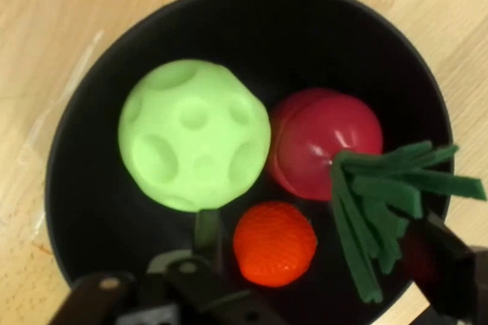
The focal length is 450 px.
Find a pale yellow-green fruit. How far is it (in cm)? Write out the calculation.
Location: (195, 136)
Edges: (138, 82), (245, 192)
Span in the image = √((245 - 138)² + (192 - 82)²) = 153 px
Actual span ≈ 6.2 cm
Distance from the camera = focal length · actual span / span in the image = 450 · 6.2 / 153 = 18.2 cm
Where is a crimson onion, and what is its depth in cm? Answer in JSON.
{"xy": [327, 139], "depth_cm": 18.7}
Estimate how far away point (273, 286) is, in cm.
25.3
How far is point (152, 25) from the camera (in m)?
0.152
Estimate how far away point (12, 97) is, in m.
0.212
